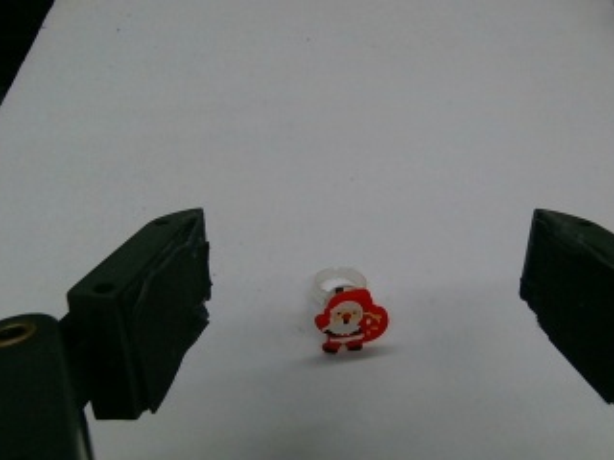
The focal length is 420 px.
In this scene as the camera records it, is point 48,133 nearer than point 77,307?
No

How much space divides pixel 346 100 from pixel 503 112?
96 mm

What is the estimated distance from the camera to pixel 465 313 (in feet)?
0.52

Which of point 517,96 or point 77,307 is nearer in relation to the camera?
point 77,307

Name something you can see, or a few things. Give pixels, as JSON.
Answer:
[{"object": "ring", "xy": [348, 319]}]

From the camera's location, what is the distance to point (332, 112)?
0.24 m

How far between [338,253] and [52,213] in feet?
0.41

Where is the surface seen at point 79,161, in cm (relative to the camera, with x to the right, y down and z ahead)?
(-10.8, -3.3, 20.8)

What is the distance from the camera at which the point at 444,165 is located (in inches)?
8.40

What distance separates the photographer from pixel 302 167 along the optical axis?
209 mm

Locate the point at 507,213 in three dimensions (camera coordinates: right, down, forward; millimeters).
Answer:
(96, -8, 193)

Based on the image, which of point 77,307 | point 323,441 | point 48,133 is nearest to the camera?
point 77,307

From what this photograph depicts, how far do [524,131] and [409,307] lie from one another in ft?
0.47

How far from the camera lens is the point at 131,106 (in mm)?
238

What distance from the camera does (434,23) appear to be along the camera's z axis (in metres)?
0.32

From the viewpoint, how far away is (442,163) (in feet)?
0.70

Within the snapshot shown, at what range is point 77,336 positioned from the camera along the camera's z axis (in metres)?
0.07

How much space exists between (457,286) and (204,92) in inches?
7.06
